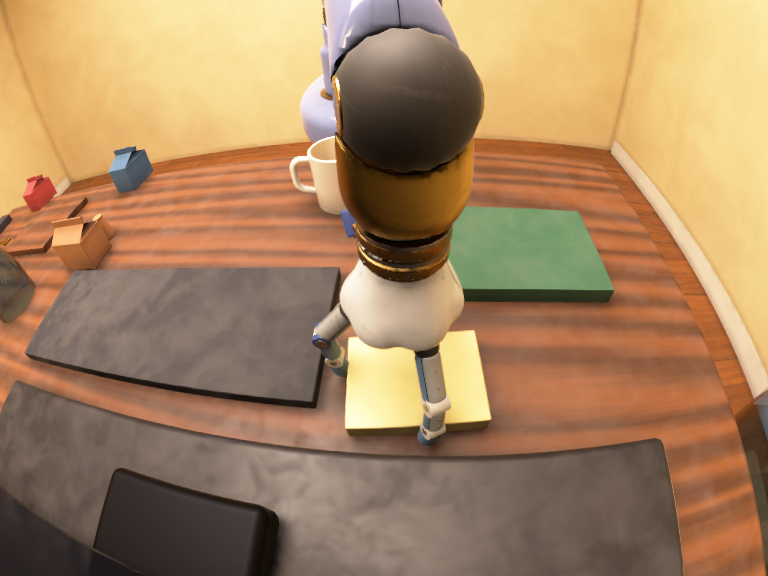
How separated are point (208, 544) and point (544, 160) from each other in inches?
29.94

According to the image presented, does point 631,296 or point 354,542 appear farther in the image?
point 631,296

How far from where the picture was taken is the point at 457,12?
1.711m

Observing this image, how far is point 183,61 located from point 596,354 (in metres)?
2.788

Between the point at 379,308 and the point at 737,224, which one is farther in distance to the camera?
the point at 737,224

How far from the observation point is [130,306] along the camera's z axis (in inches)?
16.91

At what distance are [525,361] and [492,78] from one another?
2212 millimetres

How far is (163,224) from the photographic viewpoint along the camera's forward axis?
58.8 centimetres

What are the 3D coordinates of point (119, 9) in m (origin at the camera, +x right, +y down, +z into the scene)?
(-1.836, -1.934, 1.579)

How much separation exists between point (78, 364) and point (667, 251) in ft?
7.184

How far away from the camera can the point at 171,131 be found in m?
2.360

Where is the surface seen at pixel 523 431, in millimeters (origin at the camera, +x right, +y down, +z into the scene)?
(131, 135, 314)

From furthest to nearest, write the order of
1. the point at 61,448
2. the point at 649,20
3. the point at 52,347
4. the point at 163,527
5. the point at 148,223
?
the point at 649,20 > the point at 148,223 > the point at 52,347 > the point at 61,448 > the point at 163,527

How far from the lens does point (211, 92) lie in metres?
2.143

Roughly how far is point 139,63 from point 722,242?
12.064 feet

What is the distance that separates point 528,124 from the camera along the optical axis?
2.204m

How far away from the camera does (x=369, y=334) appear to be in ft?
0.802

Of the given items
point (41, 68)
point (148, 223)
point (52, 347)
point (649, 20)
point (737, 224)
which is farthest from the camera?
point (41, 68)

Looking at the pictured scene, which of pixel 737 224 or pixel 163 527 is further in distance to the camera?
pixel 737 224

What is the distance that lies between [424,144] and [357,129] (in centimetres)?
3.0

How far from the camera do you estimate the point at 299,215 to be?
56.3 cm

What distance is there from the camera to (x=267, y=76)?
6.802ft

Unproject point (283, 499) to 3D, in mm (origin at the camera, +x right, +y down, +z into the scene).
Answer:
(-78, 165, 250)
